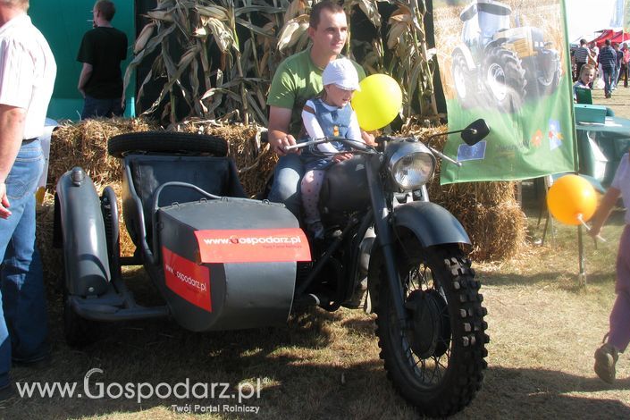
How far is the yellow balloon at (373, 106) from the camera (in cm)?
352.1
